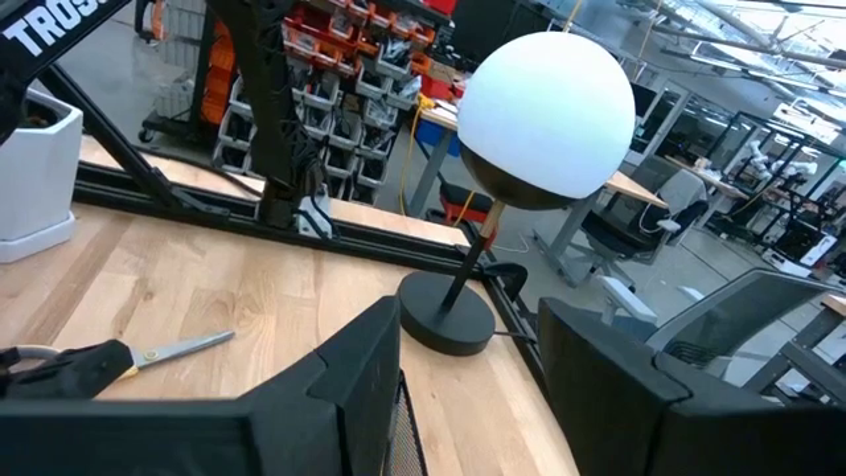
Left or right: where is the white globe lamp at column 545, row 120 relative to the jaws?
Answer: Right.
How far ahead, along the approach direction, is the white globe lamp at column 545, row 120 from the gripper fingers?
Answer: 351 millimetres.
